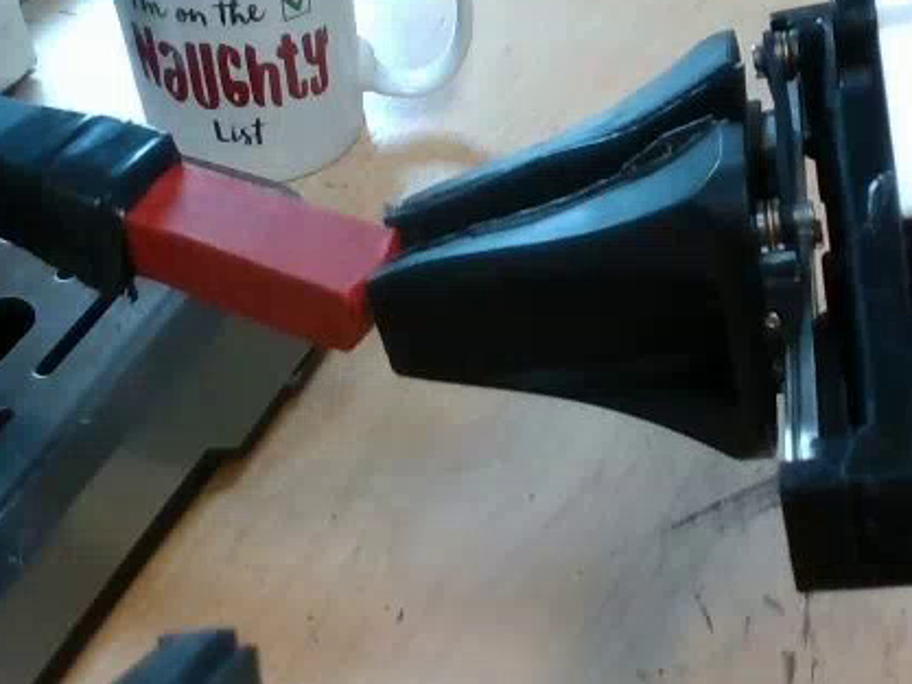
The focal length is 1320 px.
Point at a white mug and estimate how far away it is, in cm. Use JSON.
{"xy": [239, 18], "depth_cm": 43.5}
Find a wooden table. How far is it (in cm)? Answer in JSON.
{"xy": [523, 586], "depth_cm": 37.5}
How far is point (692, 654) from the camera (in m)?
0.362
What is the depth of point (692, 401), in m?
0.224
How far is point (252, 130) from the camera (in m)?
0.468
